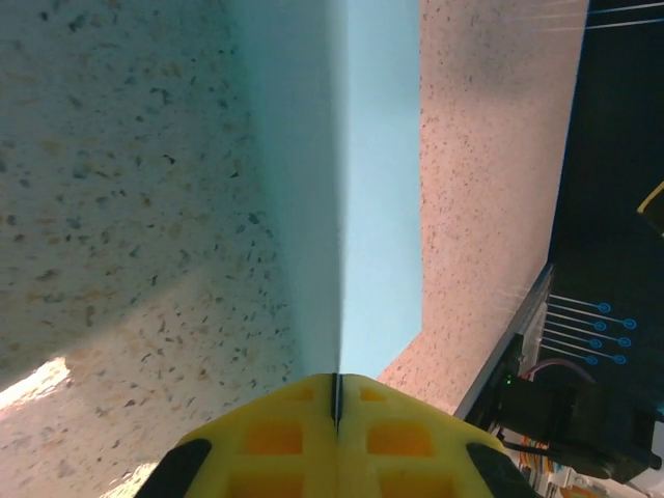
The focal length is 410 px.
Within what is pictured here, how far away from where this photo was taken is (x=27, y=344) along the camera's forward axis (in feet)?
0.284

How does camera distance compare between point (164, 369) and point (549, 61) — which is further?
point (549, 61)

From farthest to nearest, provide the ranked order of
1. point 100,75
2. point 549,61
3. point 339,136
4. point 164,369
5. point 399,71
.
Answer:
point 549,61 → point 399,71 → point 339,136 → point 164,369 → point 100,75

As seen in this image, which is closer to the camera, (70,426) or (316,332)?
(70,426)

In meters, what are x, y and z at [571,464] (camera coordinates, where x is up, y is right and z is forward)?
(-0.221, 0.245, 0.408)

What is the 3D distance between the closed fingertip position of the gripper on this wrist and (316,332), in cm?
7.9

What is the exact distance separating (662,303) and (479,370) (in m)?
0.412

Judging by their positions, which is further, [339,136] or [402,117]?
[402,117]

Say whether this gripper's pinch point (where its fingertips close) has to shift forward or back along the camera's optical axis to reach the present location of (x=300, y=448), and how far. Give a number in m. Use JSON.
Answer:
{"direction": "back", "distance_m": 0.029}

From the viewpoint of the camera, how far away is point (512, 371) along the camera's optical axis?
51.0 cm

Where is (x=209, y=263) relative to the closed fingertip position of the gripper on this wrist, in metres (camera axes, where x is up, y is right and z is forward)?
(0.030, -0.038, 0.028)

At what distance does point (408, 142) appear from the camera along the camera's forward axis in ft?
0.654

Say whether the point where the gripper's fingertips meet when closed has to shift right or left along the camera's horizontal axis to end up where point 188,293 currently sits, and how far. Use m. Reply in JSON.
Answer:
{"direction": "left", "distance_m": 0.043}

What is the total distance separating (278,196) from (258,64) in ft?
0.136

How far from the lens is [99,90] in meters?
0.088

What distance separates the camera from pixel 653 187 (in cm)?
58.3

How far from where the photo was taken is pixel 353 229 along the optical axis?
176mm

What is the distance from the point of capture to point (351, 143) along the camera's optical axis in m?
0.165

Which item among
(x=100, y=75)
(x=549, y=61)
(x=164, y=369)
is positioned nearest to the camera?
(x=100, y=75)

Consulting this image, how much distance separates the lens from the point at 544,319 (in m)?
0.731

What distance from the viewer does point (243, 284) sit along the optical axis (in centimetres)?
13.4

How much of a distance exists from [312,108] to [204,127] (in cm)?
4.6

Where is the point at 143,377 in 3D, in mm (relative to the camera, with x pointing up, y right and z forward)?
(-35, -52, 111)

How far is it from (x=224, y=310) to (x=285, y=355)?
0.040 metres

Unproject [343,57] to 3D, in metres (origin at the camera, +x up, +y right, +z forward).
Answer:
(0.071, 0.004, 0.150)

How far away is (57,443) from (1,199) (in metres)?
0.059

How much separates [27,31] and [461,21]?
0.705ft
